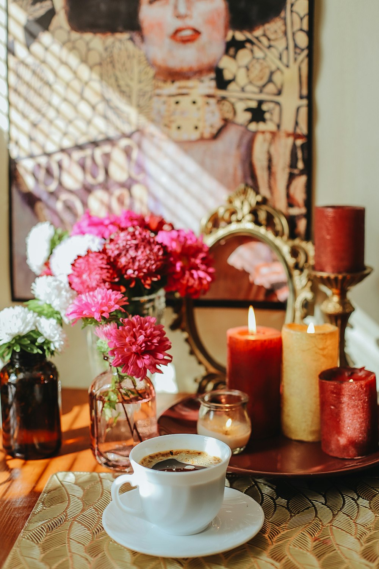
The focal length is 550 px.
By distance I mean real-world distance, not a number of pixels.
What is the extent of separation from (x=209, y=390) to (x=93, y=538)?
19.2 inches

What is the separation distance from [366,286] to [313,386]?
1.05 feet

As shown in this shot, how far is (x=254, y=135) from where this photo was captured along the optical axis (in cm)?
97

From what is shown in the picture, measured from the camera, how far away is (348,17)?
933 millimetres

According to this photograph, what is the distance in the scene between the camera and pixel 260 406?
76 cm

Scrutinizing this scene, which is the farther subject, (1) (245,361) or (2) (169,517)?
(1) (245,361)

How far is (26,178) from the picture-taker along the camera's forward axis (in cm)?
107

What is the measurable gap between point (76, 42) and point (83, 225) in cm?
37

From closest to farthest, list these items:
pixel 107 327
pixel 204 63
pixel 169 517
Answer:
pixel 169 517, pixel 107 327, pixel 204 63

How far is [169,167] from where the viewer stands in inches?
39.6

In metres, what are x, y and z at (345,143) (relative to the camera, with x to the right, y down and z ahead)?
(0.27, -0.25, 0.96)

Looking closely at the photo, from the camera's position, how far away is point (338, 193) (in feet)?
3.20

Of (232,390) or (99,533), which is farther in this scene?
(232,390)

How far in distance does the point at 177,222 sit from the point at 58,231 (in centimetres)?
22

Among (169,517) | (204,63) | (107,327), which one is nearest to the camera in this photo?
(169,517)

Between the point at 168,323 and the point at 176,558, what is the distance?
21.7 inches

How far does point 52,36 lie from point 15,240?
0.39 m

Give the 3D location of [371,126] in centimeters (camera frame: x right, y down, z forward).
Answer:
(32, -27, 95)

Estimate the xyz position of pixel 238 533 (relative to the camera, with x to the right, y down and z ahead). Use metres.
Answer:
(0.05, 0.25, 0.54)

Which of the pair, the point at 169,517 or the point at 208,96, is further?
the point at 208,96

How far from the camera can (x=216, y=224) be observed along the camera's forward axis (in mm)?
1009

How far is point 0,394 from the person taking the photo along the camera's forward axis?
0.76 m

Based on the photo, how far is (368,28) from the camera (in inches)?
36.5
